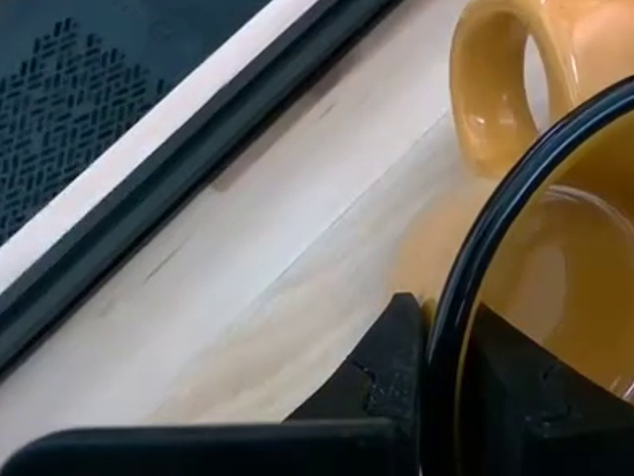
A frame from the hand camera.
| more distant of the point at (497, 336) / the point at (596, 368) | point at (596, 368) |
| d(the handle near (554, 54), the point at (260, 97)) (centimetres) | 14 |
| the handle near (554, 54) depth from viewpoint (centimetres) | 9 |
